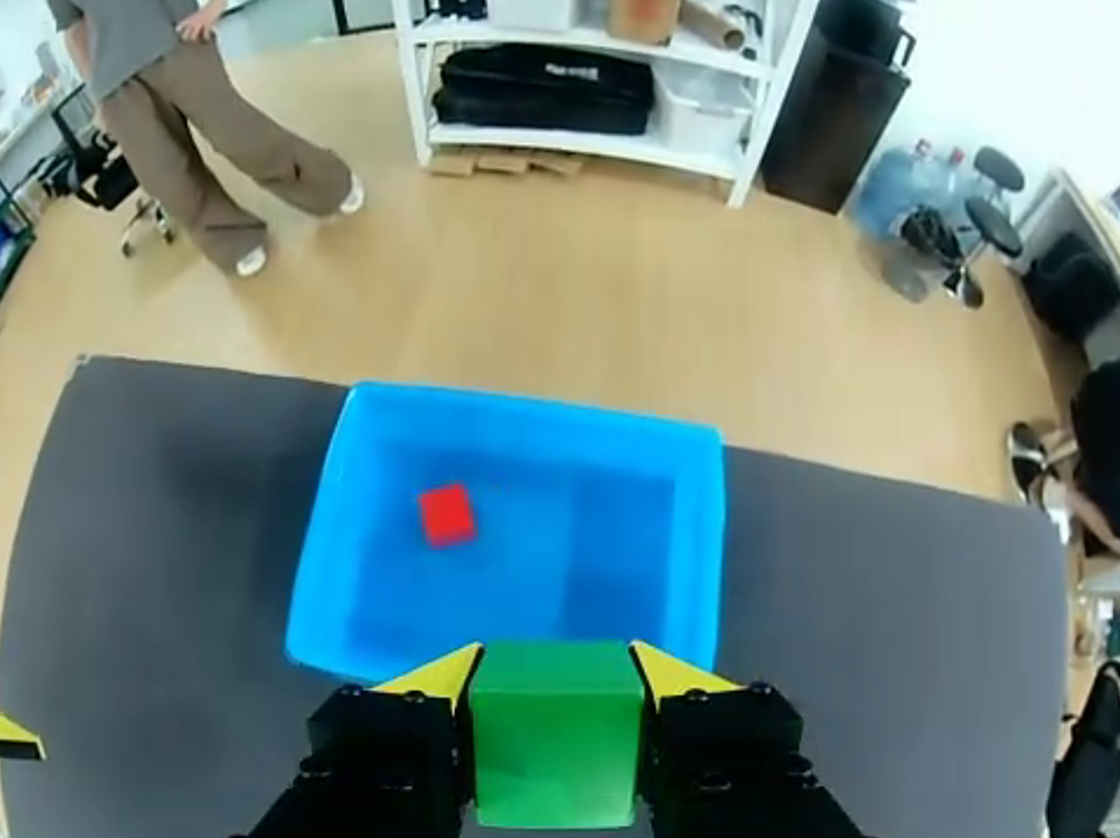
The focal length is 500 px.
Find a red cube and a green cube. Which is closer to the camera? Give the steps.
Red cube: at (451, 511), depth: about 29.5 cm
Green cube: at (554, 736), depth: about 8.6 cm
Depths: 8.6 < 29.5
Closer: green cube
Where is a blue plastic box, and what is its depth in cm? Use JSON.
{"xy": [326, 551], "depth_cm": 25.2}
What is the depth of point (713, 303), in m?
1.300
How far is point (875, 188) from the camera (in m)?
1.372
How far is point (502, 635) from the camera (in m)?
0.301
